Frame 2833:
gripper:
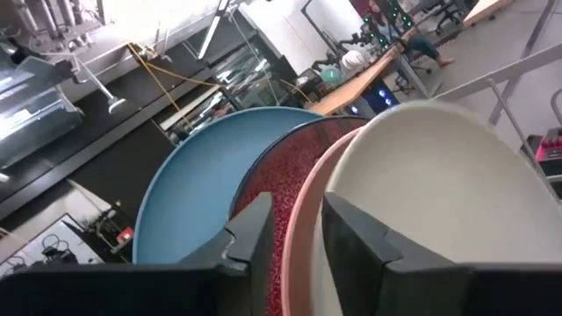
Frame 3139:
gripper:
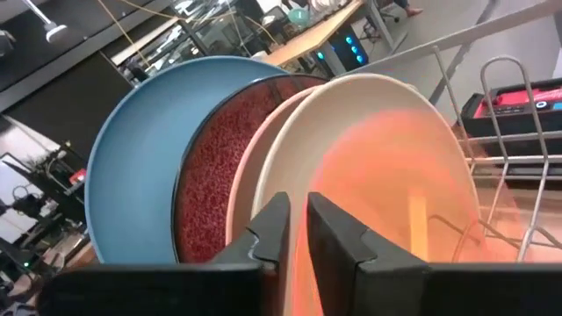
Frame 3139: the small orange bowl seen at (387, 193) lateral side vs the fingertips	Right
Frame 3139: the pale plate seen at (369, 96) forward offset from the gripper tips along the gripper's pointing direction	2.9 inches
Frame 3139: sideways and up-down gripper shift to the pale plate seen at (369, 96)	1.7 inches to the right and 1.1 inches up
